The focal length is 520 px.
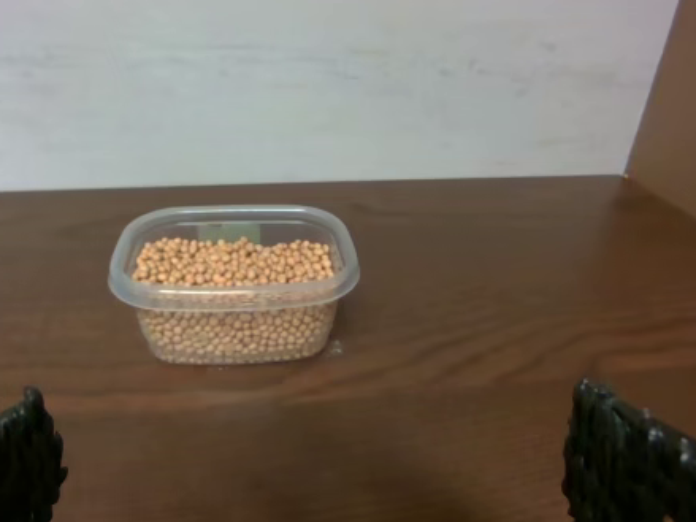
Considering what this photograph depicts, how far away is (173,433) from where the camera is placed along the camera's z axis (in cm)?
29.2

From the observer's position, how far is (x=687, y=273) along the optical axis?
49.9 cm

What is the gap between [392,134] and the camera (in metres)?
0.623

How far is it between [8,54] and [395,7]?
0.396m

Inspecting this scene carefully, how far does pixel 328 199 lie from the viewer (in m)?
0.591

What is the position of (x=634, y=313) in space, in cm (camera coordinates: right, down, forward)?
(23.1, 4.2, 43.6)

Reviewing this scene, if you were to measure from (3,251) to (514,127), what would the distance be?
1.926 feet

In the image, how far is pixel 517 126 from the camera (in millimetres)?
660

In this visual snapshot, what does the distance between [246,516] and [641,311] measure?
354mm

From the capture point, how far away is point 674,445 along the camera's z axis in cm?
7.1

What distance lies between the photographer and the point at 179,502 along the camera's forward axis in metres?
0.256

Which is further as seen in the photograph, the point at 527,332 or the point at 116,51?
the point at 116,51

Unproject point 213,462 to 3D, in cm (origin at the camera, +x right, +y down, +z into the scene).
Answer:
(-7.5, 11.2, 27.9)

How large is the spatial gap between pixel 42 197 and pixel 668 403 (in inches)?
23.83

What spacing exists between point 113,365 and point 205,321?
84 millimetres

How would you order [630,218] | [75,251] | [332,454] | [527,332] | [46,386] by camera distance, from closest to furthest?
[332,454] → [46,386] → [527,332] → [75,251] → [630,218]

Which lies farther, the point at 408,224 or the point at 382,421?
the point at 408,224

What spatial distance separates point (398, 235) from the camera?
0.525 meters

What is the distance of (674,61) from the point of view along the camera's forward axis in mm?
646

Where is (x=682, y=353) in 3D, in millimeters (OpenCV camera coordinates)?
(242, 67, 395)

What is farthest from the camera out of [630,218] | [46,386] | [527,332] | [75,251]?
[630,218]

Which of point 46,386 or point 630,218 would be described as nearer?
point 46,386

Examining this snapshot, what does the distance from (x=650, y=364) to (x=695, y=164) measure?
35.9cm
